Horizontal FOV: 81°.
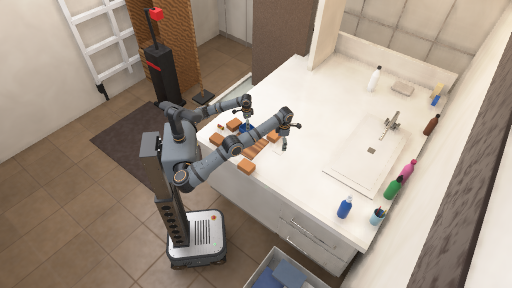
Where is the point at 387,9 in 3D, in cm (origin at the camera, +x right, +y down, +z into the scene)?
(135.9, -139.0, 313.2)

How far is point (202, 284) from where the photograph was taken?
2.428 meters

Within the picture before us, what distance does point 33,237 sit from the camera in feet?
8.679

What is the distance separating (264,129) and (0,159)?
122.91 inches

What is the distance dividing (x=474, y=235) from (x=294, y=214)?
1.721 metres

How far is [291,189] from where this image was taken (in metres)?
1.999

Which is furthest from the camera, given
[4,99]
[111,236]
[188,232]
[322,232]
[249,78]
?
[249,78]

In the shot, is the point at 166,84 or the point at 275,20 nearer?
the point at 275,20

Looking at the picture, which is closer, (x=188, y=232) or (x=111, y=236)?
(x=188, y=232)

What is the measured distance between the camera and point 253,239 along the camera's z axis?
8.802ft

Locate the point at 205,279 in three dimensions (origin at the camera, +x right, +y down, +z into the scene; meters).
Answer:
(-0.409, 1.097, 2.454)

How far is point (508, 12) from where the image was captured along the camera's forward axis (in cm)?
207.9

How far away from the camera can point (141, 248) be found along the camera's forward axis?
2606mm

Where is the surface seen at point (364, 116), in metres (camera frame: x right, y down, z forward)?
(0.877, -0.222, 2.450)

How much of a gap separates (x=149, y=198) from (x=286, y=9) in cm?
220.4

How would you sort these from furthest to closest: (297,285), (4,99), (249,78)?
(249,78) > (4,99) > (297,285)

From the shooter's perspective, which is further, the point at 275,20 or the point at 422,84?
the point at 275,20

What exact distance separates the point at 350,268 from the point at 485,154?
7.149 ft

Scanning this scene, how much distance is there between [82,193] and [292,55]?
2479 millimetres

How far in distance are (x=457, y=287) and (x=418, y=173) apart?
1.449 metres

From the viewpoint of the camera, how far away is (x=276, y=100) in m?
2.573

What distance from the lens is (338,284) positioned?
2.454m

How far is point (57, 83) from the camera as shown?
322.3cm
